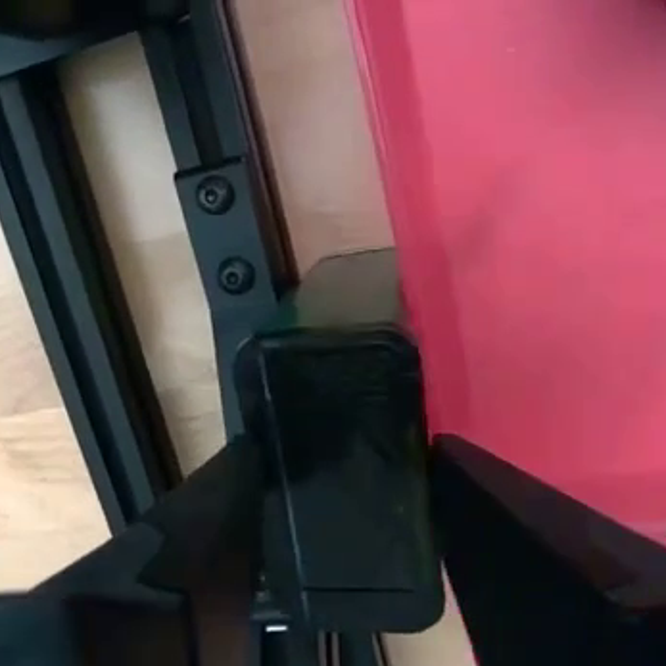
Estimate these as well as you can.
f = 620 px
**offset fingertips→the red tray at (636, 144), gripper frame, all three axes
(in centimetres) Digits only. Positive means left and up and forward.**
(-7.6, 5.1, 6.3)

